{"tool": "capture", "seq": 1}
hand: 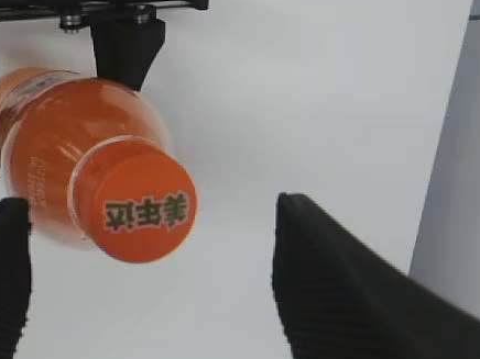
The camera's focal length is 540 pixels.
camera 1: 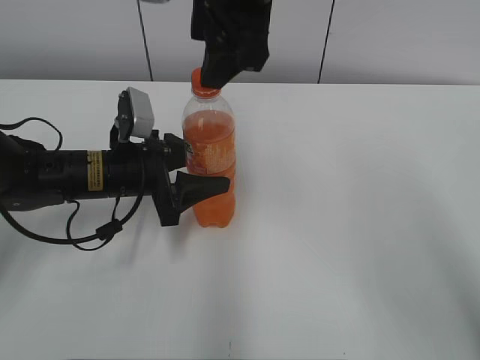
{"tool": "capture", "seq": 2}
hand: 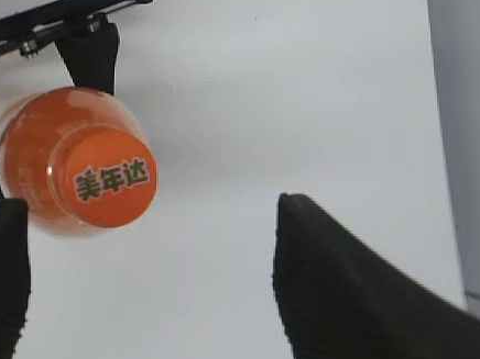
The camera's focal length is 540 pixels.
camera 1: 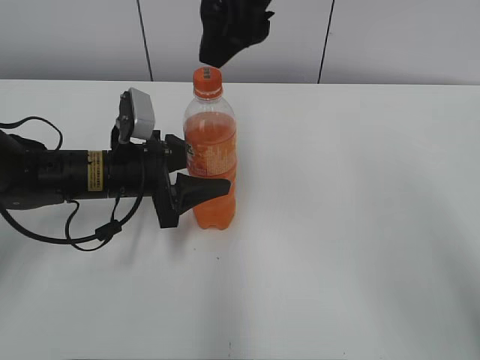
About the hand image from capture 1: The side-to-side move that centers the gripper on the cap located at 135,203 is 5 mm left.
